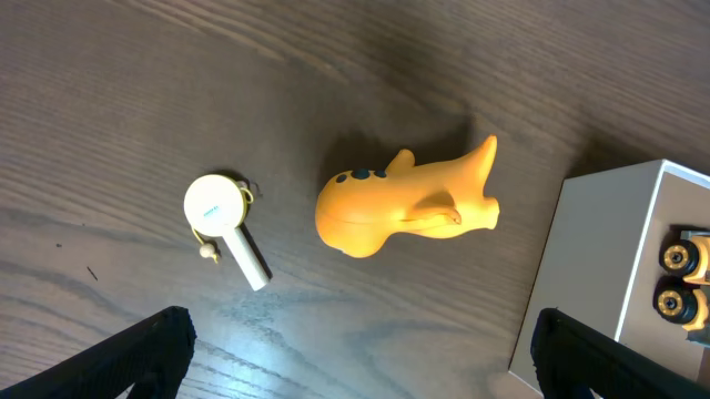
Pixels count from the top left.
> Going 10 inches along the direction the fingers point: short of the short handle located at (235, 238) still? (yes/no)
No
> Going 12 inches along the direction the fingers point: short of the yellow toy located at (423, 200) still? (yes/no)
No
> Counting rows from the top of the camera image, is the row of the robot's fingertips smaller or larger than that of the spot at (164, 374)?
Smaller
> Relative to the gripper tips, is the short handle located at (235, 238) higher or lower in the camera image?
Higher
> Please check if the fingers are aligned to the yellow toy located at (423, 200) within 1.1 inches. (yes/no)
No
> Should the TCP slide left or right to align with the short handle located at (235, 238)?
Left
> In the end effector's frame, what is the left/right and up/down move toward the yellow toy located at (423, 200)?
1.8 inches to the right / 1.6 inches down
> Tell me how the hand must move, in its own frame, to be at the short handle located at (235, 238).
3.9 inches to the left / 3.3 inches down / 7.0 inches forward
